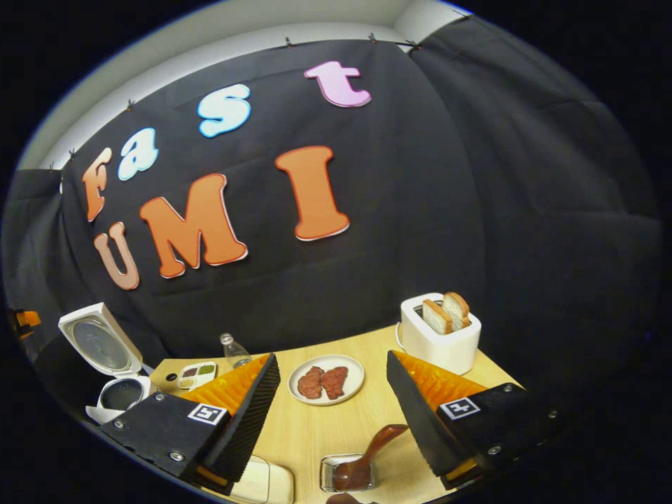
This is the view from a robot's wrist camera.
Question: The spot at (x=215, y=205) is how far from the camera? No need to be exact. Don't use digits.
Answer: Twenty-three inches

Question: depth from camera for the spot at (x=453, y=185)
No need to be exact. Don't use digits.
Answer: Twenty-five inches

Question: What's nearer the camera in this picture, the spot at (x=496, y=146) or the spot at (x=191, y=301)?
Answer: The spot at (x=496, y=146)

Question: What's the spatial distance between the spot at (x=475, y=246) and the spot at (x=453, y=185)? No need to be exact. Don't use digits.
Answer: Ten inches

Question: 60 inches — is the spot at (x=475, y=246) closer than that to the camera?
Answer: Yes

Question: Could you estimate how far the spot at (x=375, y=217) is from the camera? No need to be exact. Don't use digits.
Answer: Twenty-five inches

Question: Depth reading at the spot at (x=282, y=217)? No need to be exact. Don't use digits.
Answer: Twenty-four inches

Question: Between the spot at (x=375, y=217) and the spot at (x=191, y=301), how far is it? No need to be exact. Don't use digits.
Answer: Twenty-seven inches

